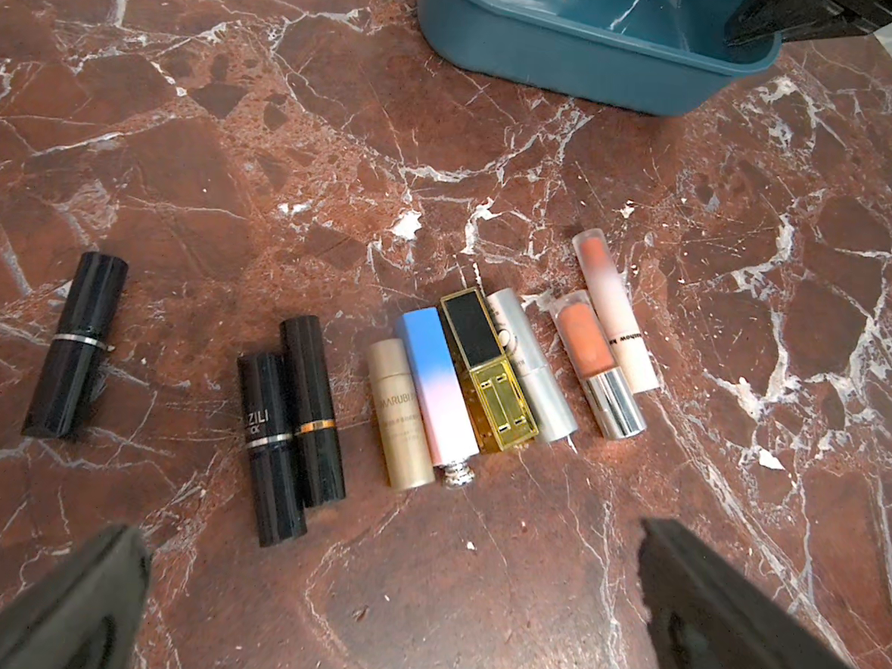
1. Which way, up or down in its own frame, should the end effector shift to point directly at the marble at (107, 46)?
Up
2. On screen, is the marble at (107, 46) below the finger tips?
No
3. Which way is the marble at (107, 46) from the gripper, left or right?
Left
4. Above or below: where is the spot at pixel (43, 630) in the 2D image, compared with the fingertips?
Below
